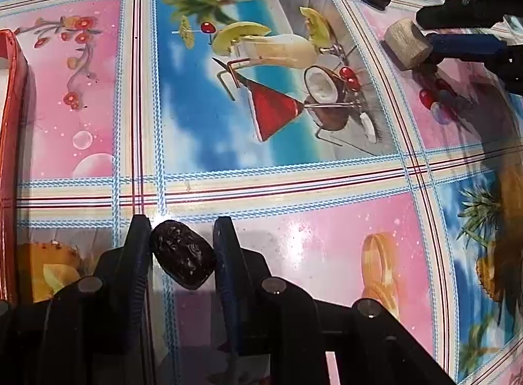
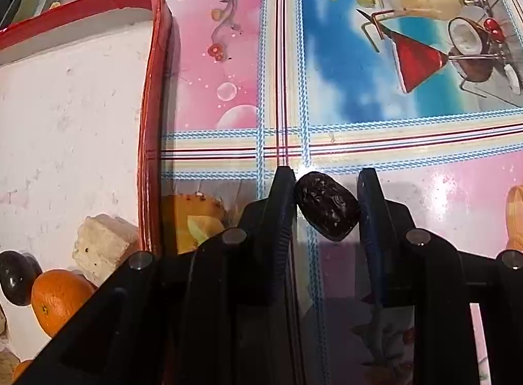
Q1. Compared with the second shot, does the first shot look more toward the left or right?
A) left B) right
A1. B)

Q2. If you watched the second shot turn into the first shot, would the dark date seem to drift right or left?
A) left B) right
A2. A)

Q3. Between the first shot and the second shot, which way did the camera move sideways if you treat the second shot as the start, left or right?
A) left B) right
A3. B)

